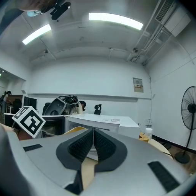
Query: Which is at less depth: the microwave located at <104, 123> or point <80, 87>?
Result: The microwave located at <104, 123>
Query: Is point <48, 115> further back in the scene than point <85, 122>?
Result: Yep
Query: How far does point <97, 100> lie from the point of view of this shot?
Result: 186.9 cm
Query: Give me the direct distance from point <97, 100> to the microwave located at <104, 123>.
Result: 162.9 cm
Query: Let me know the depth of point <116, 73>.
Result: 191.1 cm
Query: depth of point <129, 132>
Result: 18.8 cm
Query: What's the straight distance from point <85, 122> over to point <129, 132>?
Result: 20.8 cm
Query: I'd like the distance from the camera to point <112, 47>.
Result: 156.9 cm
